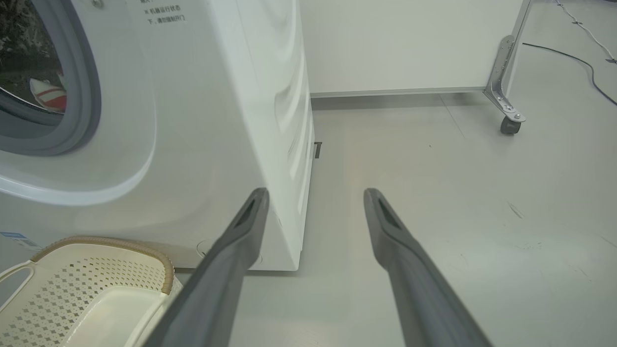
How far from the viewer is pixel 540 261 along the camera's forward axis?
16.23 inches

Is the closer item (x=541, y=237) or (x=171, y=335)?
(x=171, y=335)

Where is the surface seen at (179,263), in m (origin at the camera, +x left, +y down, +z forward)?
(0.223, 0.155, 0.416)

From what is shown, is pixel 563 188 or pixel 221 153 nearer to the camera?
pixel 221 153

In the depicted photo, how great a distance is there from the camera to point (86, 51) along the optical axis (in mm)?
193

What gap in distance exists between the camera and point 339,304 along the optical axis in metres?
0.39

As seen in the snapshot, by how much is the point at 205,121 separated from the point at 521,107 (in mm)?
959

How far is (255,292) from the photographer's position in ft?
1.37

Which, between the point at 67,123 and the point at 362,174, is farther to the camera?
the point at 362,174

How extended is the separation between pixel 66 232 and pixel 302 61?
0.51 m

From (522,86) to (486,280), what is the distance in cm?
81.9

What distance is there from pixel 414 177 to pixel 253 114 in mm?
477

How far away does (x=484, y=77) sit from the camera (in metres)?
0.71

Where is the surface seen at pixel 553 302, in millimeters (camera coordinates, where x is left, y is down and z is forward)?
(-380, 201, 364)

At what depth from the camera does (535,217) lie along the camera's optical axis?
1.567ft

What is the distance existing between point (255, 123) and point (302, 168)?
264mm

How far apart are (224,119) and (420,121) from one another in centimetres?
69.5

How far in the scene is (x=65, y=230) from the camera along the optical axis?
0.37 metres

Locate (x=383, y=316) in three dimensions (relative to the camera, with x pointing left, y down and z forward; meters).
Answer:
(-0.115, 0.219, 0.375)

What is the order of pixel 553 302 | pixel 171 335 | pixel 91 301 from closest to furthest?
pixel 171 335 < pixel 553 302 < pixel 91 301

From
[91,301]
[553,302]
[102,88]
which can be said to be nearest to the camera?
[102,88]

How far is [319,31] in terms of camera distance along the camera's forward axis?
668mm

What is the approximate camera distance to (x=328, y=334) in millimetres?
362
